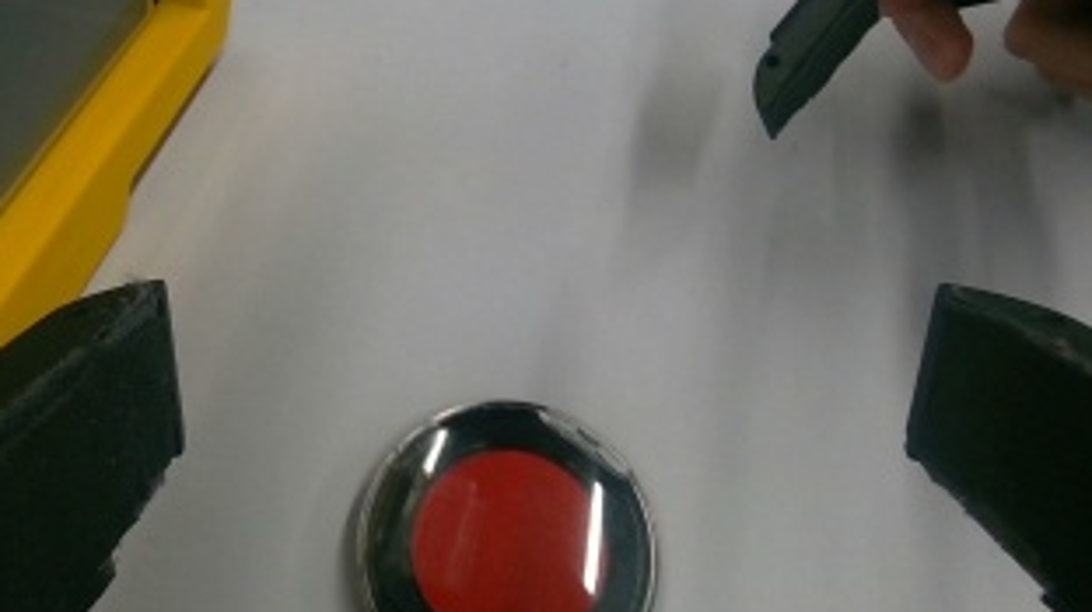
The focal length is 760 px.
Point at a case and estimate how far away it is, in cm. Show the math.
Location: (505, 550)
Edges: (355, 540), (656, 540)
Apparent size = 656 - 355 = 301 px
Actual size ≈ 6.3 cm
Depth = focal length × actual size / apparent size = 760 × 6.3 / 301 = 15.9 cm
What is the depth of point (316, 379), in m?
0.185
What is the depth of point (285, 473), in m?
0.172
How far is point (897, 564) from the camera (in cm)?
16.8
